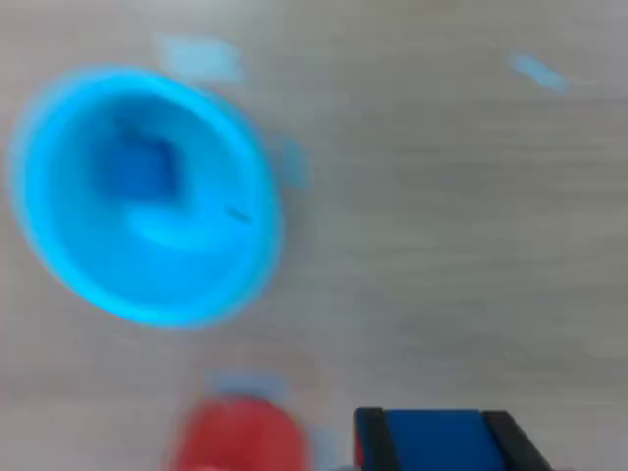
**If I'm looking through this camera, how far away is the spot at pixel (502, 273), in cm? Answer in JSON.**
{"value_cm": 31.9}

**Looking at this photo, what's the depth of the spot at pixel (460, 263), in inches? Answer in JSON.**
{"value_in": 12.5}

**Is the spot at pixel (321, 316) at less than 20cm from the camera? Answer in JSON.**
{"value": false}

